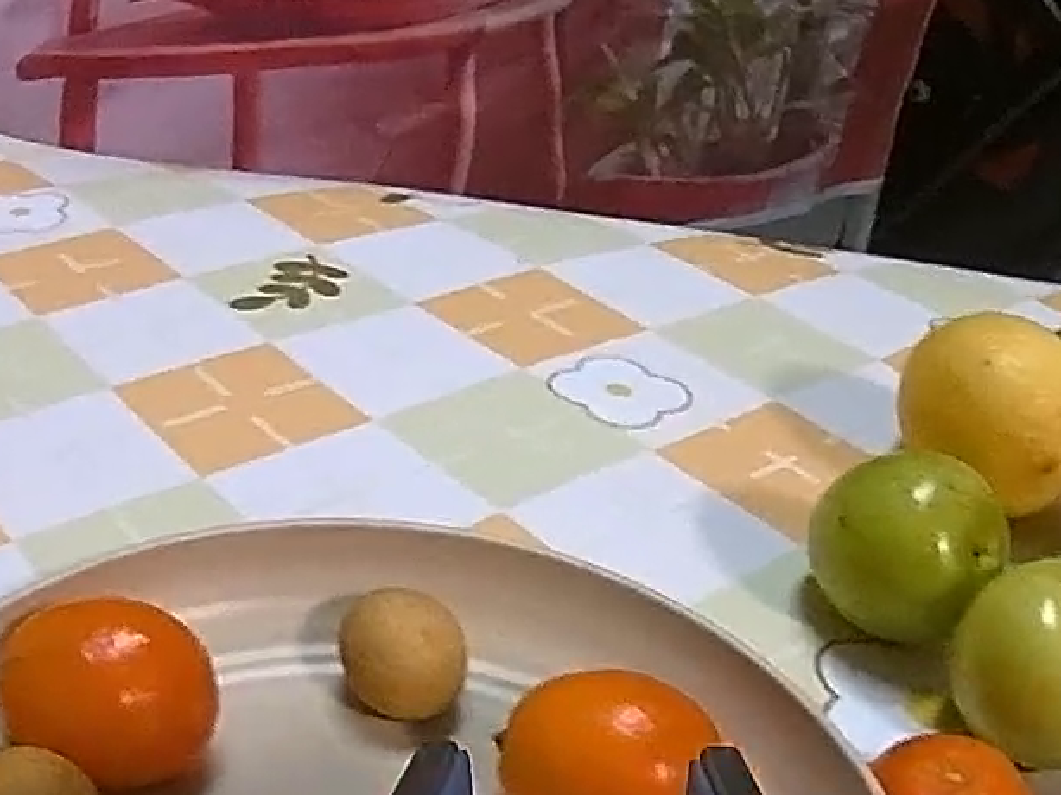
Q1. Which of the small brown round fruit @ (400, 640) or the small orange @ (600, 749) would a right-to-left scan of the image pass over second?
A1. the small brown round fruit

Q2. Would shifting the small orange @ (600, 749) to the left, in the camera's view, reduce its clearance from the small brown round fruit @ (400, 640)?
A2. yes

